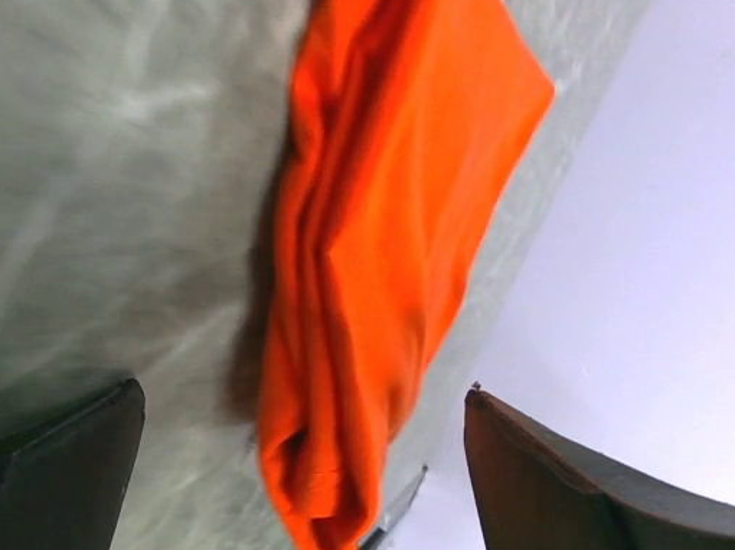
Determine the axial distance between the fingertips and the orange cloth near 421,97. 6.0 centimeters
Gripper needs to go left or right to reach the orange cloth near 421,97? right
